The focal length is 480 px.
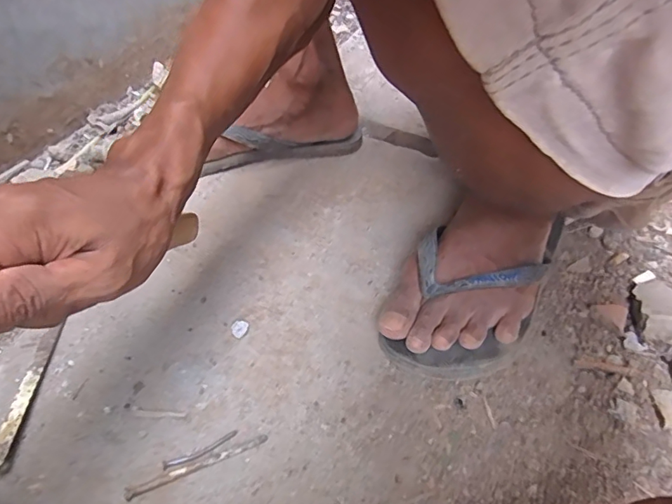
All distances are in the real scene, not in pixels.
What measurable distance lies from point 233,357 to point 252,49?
23.0 cm

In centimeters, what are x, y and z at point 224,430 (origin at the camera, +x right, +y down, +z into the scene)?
(-8.0, 12.8, 33.8)

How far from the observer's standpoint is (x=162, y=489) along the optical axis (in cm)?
30.7

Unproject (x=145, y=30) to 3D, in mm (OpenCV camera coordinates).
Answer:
(-265, -307, 656)

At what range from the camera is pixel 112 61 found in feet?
2.04

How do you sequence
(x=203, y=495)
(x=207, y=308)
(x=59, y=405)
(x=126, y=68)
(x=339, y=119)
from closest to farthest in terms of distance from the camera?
1. (x=203, y=495)
2. (x=59, y=405)
3. (x=207, y=308)
4. (x=339, y=119)
5. (x=126, y=68)

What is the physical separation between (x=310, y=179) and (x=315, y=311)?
19.0 cm

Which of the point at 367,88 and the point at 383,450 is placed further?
the point at 367,88

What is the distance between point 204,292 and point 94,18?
394mm

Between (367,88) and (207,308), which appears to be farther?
(367,88)

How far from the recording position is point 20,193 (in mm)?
203

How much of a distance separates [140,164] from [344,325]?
0.22 metres

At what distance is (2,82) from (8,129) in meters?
0.05

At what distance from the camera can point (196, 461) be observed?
31.9cm

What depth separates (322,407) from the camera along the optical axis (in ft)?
1.17

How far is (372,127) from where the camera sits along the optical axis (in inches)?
25.67

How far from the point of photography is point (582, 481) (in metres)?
0.33

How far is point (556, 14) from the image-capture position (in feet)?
0.33

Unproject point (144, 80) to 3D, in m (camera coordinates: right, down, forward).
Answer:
(-0.278, -0.248, 0.683)

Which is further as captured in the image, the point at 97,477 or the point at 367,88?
the point at 367,88

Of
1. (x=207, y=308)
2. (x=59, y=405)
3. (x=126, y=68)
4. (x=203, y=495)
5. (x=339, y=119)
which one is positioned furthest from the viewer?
(x=126, y=68)

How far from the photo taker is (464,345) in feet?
1.24

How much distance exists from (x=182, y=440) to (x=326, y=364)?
0.12 metres
